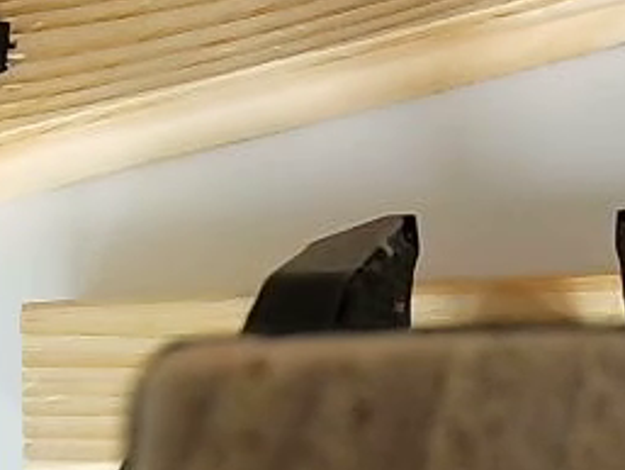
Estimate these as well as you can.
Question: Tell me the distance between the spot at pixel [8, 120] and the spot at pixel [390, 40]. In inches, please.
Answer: About 3.4in, straight-line.

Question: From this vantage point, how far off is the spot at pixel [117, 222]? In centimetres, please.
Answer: Maybe 18.9cm.

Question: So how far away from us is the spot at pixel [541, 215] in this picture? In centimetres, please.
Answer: Estimated at 15.3cm.

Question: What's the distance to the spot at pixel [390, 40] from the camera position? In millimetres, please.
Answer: It's about 156mm away.

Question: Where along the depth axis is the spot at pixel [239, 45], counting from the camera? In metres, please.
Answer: Roughly 0.167m.

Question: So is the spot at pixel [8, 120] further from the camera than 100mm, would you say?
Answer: Yes.

